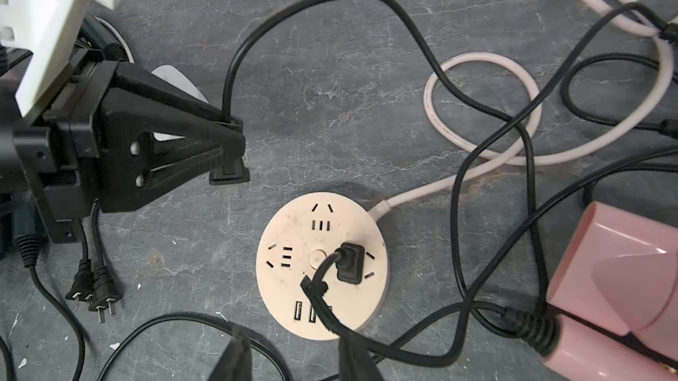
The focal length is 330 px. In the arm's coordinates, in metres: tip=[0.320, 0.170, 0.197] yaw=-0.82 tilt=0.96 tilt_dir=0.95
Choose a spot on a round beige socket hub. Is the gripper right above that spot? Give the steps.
Round beige socket hub: pixel (342, 219)
Where the gripper would land: (361, 345)
Gap right in the image: about -0.004 m
Gap up in the image: about 0.088 m
Image right, in the arm's axes = (cos(yaw), sin(yaw)) = (cos(-0.82), sin(-0.82)) = (0.682, -0.731)
Image up, in the arm's axes = (-sin(yaw), cos(yaw)) = (0.731, 0.682)
Move = gap right * image right + gap up * image up = -0.004 * (0.682, -0.731) + 0.088 * (0.731, 0.682) = (0.062, 0.063) m
Goal = tip + move = (0.320, 0.170) + (0.062, 0.063) = (0.382, 0.233) m
Distance to move = sqrt(0.062^2 + 0.063^2) = 0.088 m
Lined up (within 0.02 m)? 0.088 >= 0.02, so no
